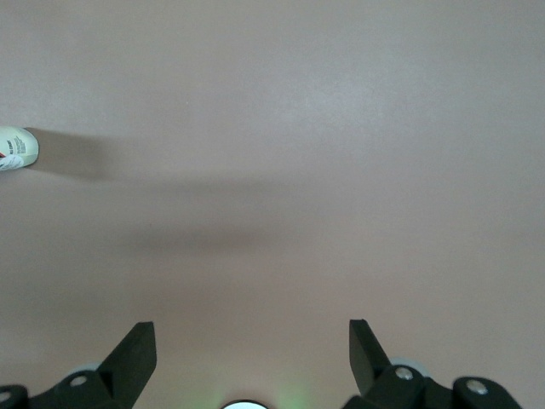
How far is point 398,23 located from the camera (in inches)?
21.28

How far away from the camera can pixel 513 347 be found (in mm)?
657

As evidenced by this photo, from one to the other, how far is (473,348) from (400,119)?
1.588ft

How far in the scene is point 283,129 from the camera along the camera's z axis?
581 mm

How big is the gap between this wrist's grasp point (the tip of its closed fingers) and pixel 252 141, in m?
0.458

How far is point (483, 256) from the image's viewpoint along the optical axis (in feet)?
2.035

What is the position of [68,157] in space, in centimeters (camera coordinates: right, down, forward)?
(-37.8, -8.9, 60.0)

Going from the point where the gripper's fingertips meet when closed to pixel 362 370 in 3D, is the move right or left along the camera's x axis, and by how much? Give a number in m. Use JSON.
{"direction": "right", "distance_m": 0.046}

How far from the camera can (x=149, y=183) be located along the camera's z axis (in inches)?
23.88

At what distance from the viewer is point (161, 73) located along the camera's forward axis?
22.29 inches

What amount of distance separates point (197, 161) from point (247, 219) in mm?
139

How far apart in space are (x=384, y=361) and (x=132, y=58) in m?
0.613

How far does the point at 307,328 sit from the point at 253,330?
11.0 cm

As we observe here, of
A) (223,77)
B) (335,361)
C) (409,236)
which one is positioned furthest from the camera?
(335,361)

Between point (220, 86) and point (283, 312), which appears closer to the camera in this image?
point (220, 86)

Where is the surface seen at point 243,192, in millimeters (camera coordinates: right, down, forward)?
(-58, -24, 606)

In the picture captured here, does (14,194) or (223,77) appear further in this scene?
(14,194)

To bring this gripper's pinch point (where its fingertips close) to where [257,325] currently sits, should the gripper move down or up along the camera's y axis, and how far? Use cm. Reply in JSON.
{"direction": "down", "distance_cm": 18.2}

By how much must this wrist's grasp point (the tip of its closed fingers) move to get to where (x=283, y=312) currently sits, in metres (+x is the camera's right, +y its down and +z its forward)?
(0.028, 0.151, 0.490)

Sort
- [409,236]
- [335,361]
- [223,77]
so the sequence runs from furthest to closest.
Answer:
[335,361], [409,236], [223,77]

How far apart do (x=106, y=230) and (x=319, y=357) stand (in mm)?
494

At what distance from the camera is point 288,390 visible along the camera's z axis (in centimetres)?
69.1

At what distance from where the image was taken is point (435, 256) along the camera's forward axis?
622 millimetres

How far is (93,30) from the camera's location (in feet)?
1.817

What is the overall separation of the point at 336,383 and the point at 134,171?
587 mm

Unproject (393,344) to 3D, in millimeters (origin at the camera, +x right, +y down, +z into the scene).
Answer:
(241, 281, 663)

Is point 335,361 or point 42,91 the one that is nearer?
point 42,91
